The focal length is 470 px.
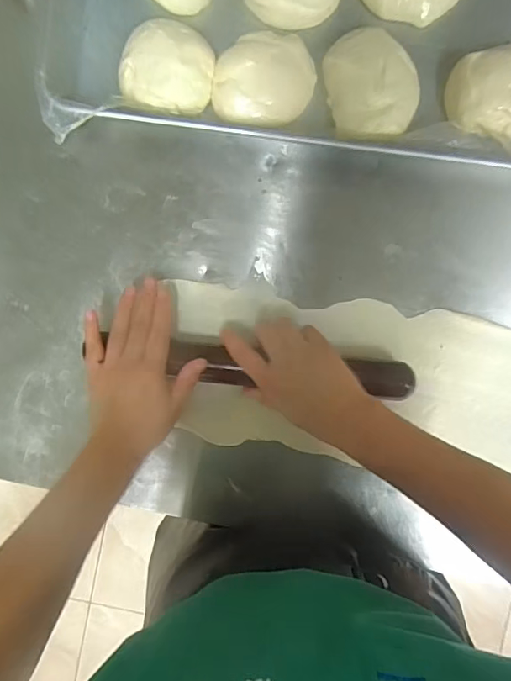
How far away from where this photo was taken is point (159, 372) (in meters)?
0.444

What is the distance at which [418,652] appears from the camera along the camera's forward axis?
205 millimetres

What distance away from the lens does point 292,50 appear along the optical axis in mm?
447

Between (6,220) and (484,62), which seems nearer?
(484,62)

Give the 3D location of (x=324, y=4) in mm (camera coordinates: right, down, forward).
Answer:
(67, -322, 451)

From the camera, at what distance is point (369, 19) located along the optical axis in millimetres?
470

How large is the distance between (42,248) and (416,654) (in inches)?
18.64

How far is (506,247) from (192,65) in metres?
0.361

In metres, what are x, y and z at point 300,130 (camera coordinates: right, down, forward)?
(0.046, -0.213, 0.479)

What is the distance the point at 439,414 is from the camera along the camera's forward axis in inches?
19.17

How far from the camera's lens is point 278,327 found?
448mm

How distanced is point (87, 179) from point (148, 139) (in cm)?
7.6

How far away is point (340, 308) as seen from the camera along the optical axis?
1.594ft

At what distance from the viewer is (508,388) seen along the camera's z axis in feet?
1.584

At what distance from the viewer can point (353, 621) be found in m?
0.223

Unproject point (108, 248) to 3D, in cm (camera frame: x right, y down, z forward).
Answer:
(-15.2, -9.6, 48.9)

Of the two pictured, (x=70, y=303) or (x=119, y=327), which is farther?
(x=70, y=303)

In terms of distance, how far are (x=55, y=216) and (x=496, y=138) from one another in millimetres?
453

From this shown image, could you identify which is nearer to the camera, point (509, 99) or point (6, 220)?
point (509, 99)

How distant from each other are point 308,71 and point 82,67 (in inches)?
8.71

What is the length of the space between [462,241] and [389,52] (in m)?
0.194
